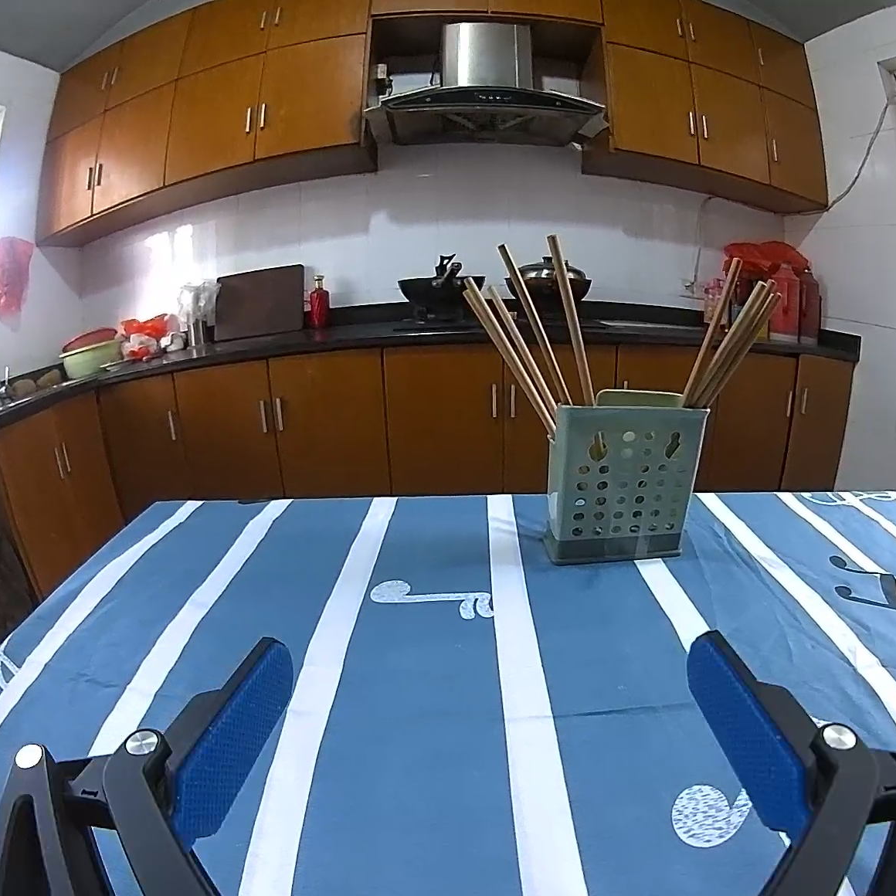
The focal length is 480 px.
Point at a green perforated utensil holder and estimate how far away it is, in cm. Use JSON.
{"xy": [622, 458], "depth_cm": 38.5}
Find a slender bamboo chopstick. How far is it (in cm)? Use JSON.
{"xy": [476, 301], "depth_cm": 39.2}
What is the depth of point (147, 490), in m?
1.479
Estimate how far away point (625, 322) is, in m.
1.961
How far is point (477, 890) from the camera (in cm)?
15.8
